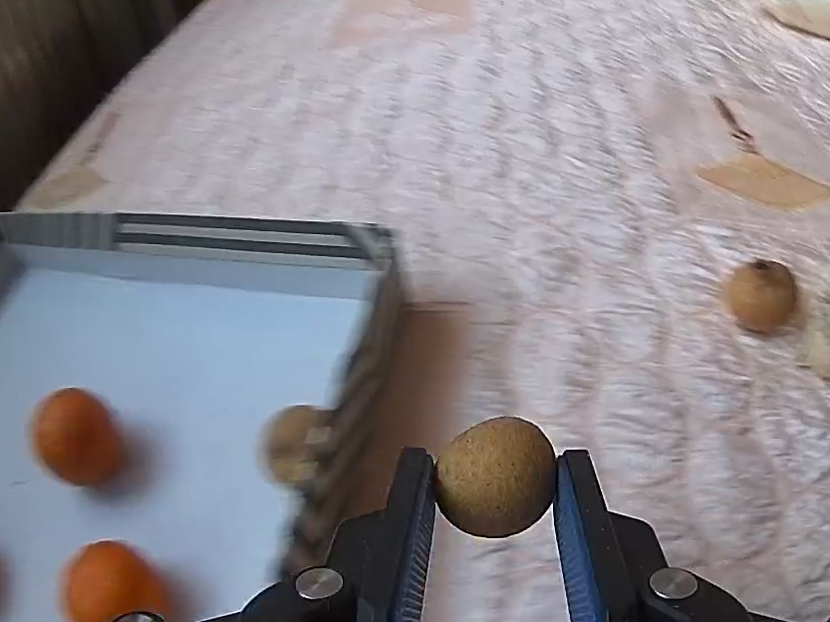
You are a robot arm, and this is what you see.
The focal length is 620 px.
* **depth to the round tan longan at (495, 489):** 4 inches
* **the round tan longan at (495, 489) width across:** 1 inch
* **distance camera to the striped box at (355, 392):** 7 inches
